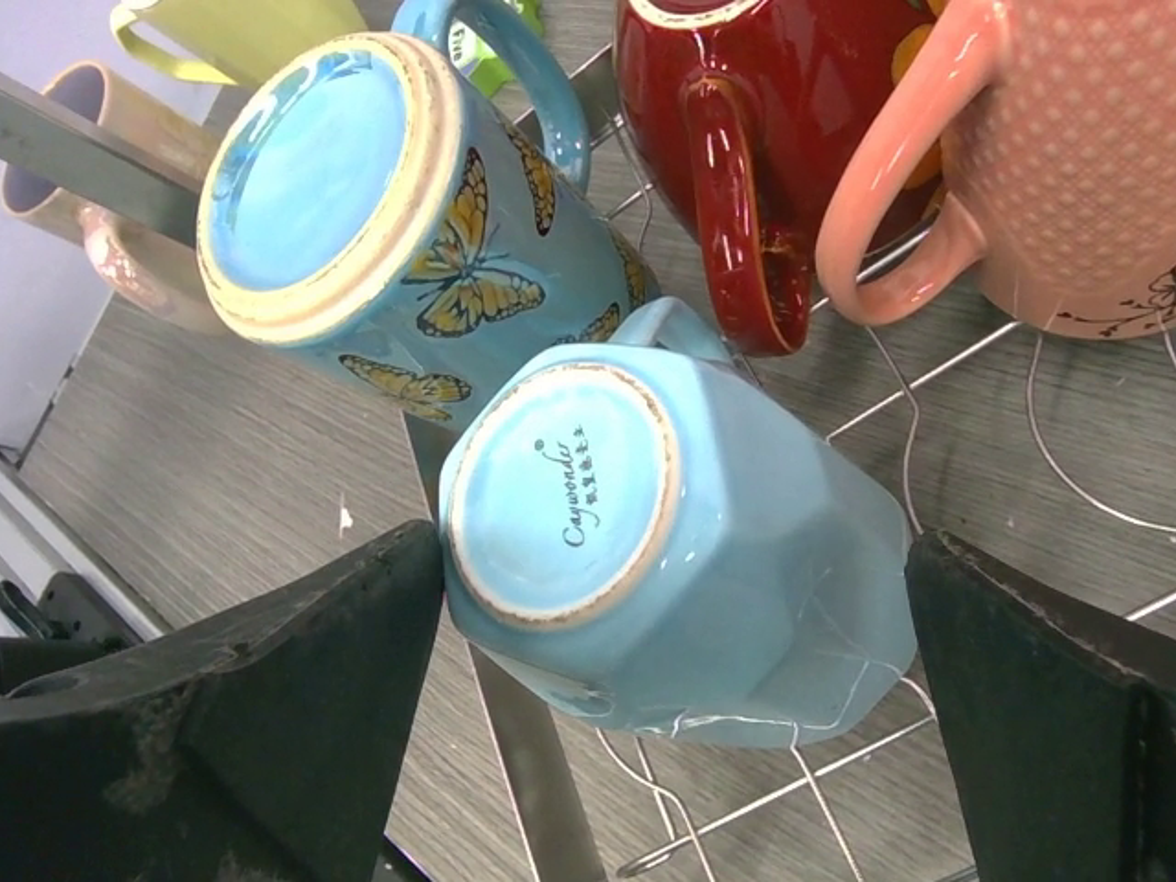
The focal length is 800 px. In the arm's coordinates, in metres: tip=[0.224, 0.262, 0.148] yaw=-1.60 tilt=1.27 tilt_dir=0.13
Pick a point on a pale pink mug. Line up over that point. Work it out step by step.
Pale pink mug: pixel (1112, 109)
Spot straight below the gripper: (672, 546)
Offset right in the picture ~ 0.086 m
Offset up in the picture ~ 0.071 m
Picture right, in the arm's axes = (cos(yaw), sin(yaw)) = (cos(-1.60), sin(-1.60)) = (-0.029, -1.000)
Picture up, in the arm's axes = (-sin(yaw), cos(yaw)) = (1.000, -0.029)
Move = offset right * picture right + offset up * picture up = 0.086 * (-0.029, -1.000) + 0.071 * (1.000, -0.029) = (0.069, -0.088) m
Goal = tip + move = (0.224, 0.262) + (0.069, -0.088) = (0.293, 0.174) m
Distance to move = sqrt(0.069**2 + (-0.088)**2) = 0.112 m
Lined up before the move (within 0.02 m)? 0.112 >= 0.02, so no
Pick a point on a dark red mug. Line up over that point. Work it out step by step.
Dark red mug: pixel (754, 78)
Spot straight below the gripper: (672, 546)
Offset right in the picture ~ 0.016 m
Offset up in the picture ~ 0.119 m
Picture right, in the arm's axes = (cos(yaw), sin(yaw)) = (cos(-1.60), sin(-1.60)) = (-0.029, -1.000)
Picture up, in the arm's axes = (-sin(yaw), cos(yaw)) = (1.000, -0.029)
Move = offset right * picture right + offset up * picture up = 0.016 * (-0.029, -1.000) + 0.119 * (1.000, -0.029) = (0.119, -0.019) m
Goal = tip + move = (0.224, 0.262) + (0.119, -0.019) = (0.343, 0.243) m
Distance to move = sqrt(0.119**2 + (-0.019)**2) = 0.121 m
Lined up before the move (within 0.02 m)? 0.121 >= 0.02, so no
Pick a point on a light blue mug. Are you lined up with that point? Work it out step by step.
Light blue mug: pixel (408, 248)
Spot straight below the gripper: (672, 546)
Offset right in the picture ~ -0.052 m
Offset up in the picture ~ 0.066 m
Picture right, in the arm's axes = (cos(yaw), sin(yaw)) = (cos(-1.60), sin(-1.60)) = (-0.029, -1.000)
Picture up, in the arm's axes = (-sin(yaw), cos(yaw)) = (1.000, -0.029)
Move = offset right * picture right + offset up * picture up = -0.052 * (-0.029, -1.000) + 0.066 * (1.000, -0.029) = (0.068, 0.050) m
Goal = tip + move = (0.224, 0.262) + (0.068, 0.050) = (0.292, 0.312) m
Distance to move = sqrt(0.068**2 + 0.050**2) = 0.084 m
Lined up (within 0.02 m)? 0.084 >= 0.02, so no
